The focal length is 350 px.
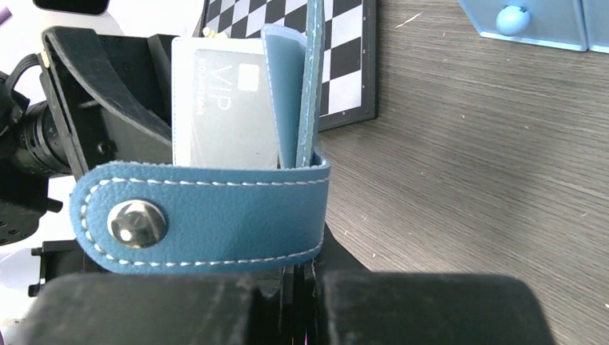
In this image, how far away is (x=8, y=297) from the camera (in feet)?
1.16

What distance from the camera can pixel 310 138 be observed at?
8.9cm

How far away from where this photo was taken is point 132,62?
19.9 cm

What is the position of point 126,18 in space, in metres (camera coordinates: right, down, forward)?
(-0.307, -0.267, 0.600)

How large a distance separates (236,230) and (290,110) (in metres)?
0.04

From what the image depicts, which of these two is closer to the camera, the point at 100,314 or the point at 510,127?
the point at 100,314

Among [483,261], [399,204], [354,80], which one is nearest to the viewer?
[483,261]

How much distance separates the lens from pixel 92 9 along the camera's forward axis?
7.89 inches

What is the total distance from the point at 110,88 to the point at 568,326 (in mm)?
278

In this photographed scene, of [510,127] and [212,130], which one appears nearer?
[212,130]

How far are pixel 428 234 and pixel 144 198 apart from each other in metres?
0.23

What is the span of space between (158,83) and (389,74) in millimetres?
201

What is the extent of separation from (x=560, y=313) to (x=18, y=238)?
0.39 m

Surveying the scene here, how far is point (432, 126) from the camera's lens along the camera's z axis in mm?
279

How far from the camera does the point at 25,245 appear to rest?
15.34 inches

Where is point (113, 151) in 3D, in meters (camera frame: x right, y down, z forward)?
(-0.098, -0.011, 0.177)

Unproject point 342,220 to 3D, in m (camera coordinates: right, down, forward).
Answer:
(0.035, 0.044, 0.315)

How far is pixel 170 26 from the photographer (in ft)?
2.12

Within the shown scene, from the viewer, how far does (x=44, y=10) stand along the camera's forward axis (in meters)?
0.18

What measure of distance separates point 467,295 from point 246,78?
0.09 metres

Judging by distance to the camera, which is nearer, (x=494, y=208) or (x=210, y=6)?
(x=494, y=208)

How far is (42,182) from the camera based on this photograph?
26.7 cm

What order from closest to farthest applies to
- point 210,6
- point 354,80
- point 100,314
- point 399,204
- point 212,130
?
point 100,314 < point 212,130 < point 399,204 < point 354,80 < point 210,6
